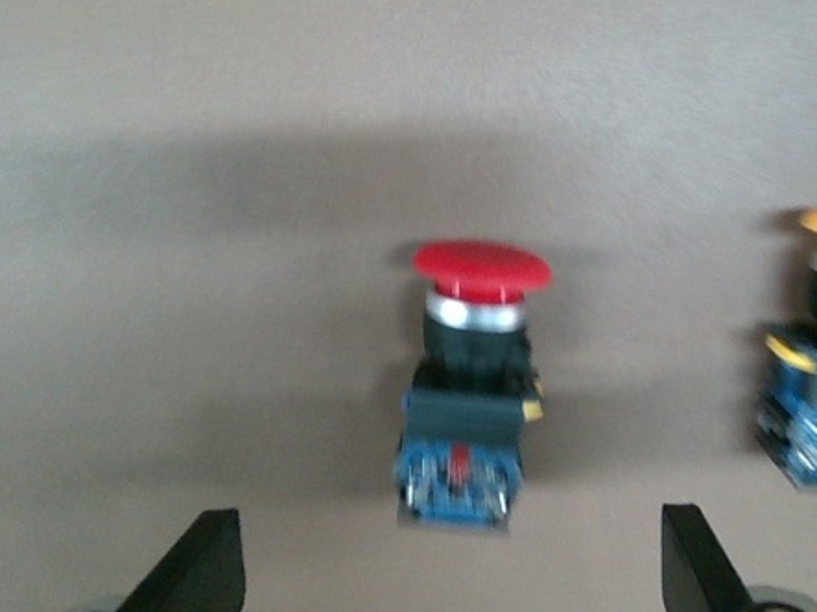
the red button located at (484, 273) distance from lens (cm) = 19.0
length (the red button located at (484, 273)) (cm) = 3.6
